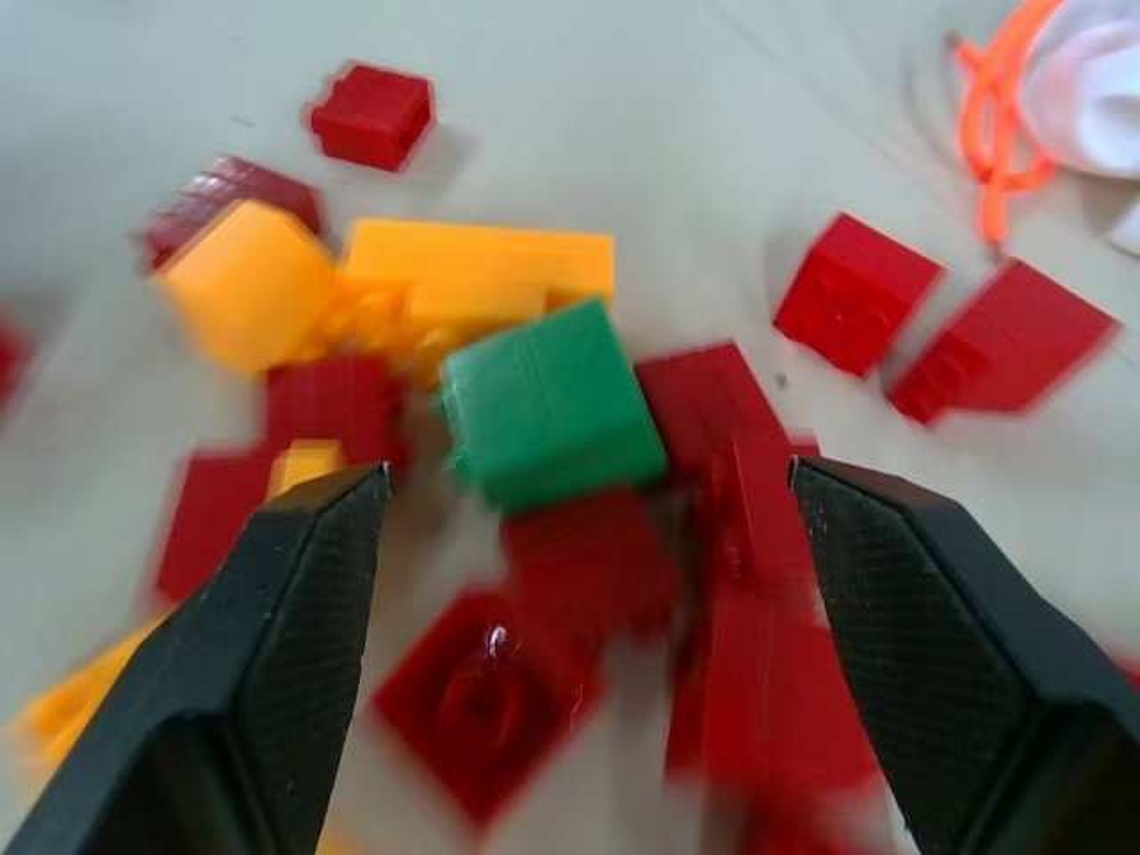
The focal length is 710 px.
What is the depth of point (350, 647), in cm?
8.3
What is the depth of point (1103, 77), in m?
0.23
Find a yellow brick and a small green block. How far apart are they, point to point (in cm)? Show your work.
Yellow brick: pixel (310, 458), depth ~ 13.6 cm
Small green block: pixel (544, 405), depth ~ 13.9 cm
Offset across the image ~ 4.6 cm
Depth offset = 13.9 - 13.6 = 0.3 cm
Straight-line distance = sqrt(offset across the image**2 + depth offset**2) = sqrt(4.6**2 + 0.3**2) = 4.6 cm
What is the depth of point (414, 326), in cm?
16.2
